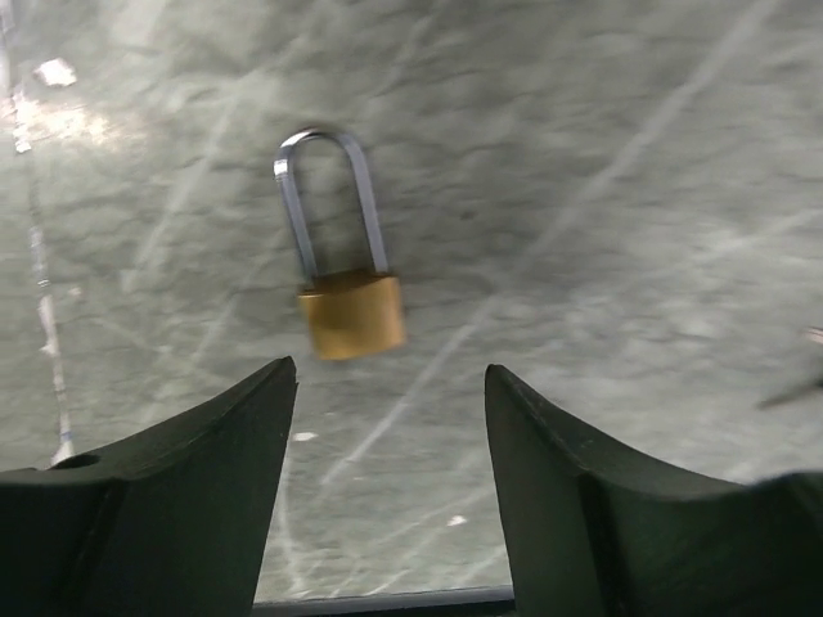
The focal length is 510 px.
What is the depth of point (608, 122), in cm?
15.1
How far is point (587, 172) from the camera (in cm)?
15.9
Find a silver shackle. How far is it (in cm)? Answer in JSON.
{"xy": [284, 163], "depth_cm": 13.9}
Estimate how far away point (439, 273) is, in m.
0.17
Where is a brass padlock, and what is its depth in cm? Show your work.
Location: (352, 309)
Edges: (307, 128), (364, 354)
Size in the image = √((364 - 307)² + (354 - 128)²) = 233 px
Real size ≈ 7.0 cm
Distance from the camera = focal length · real size / size in the image = 510 · 7.0 / 233 = 15.3 cm
